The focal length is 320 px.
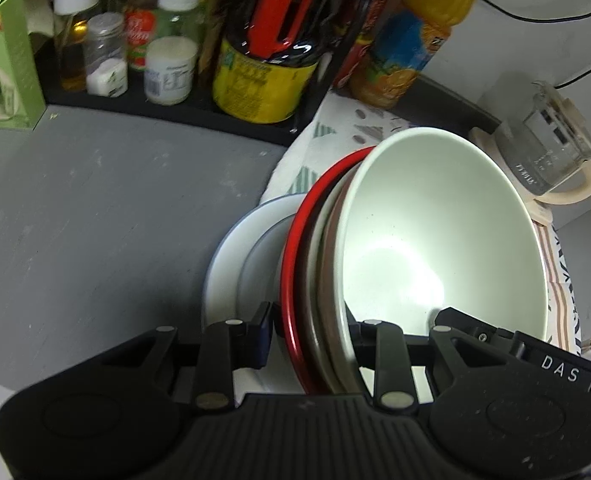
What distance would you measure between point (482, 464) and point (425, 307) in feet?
0.53

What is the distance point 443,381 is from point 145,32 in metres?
0.36

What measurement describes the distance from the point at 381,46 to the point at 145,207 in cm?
34.3

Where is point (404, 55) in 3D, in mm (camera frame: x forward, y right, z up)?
(337, 138, 235)

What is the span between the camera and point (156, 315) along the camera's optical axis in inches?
8.96

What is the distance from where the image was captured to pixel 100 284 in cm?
22.0

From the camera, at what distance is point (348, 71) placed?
1.282 feet

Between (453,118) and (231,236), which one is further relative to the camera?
(453,118)

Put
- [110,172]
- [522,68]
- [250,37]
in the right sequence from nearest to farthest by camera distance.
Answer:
[250,37], [110,172], [522,68]

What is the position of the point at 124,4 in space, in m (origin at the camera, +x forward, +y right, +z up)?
(0.220, -0.179, 0.239)

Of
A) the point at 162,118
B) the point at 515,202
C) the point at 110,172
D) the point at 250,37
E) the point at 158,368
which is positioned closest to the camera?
the point at 158,368

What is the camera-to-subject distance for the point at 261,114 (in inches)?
11.67

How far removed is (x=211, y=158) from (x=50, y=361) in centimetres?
24.3

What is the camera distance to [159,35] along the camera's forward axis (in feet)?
0.79

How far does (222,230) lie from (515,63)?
546 mm

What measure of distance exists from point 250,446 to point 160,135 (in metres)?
0.32

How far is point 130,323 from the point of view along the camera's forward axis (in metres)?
0.22

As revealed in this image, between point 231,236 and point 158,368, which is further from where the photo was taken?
point 231,236

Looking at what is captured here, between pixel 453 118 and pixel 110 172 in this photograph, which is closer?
pixel 110 172

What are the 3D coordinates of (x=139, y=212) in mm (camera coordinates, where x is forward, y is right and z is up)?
(256, -139, 24)

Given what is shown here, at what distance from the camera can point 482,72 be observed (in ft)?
1.39

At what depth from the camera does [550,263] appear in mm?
451

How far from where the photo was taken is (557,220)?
859 millimetres
